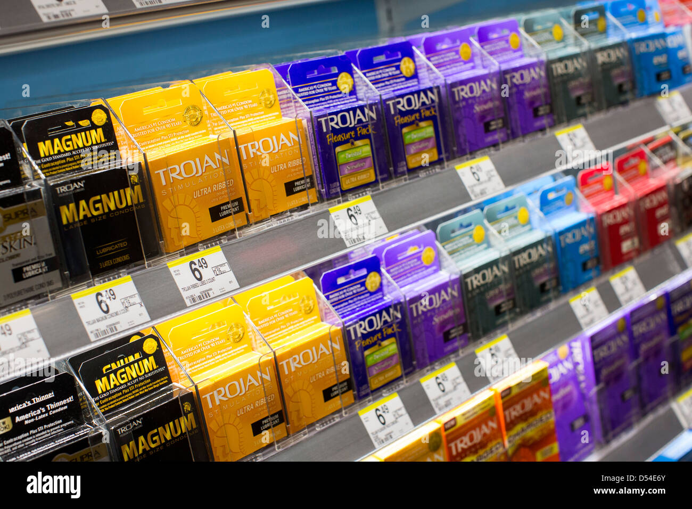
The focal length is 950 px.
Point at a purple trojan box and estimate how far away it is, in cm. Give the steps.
Position in the image: (340, 122)
Edge pixels: (317, 59), (364, 185)
Apparent span = sqrt((364 - 317)^2 + (185 - 59)^2) = 134 px
Physical span: about 11.0 cm
Depth = focal length * physical span / apparent span = 950 * 11.0 / 134 = 78.0 cm
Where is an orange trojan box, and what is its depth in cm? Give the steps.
Position in the image: (186, 162)
Edge pixels: (152, 89), (217, 234)
Apparent span = sqrt((217 - 152)^2 + (234 - 89)^2) = 159 px
Physical span: about 11.7 cm
Depth = focal length * physical span / apparent span = 950 * 11.7 / 159 = 69.9 cm
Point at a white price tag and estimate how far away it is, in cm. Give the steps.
Position in the image: (110, 308)
Edge pixels: (77, 312), (143, 303)
Apparent span = sqrt((143 - 77)^2 + (312 - 303)^2) = 67 px
Physical span: about 4.5 cm
Depth = focal length * physical span / apparent span = 950 * 4.5 / 67 = 63.8 cm
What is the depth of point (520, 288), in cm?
90.9
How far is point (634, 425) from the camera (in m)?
1.020
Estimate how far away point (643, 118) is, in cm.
99.8
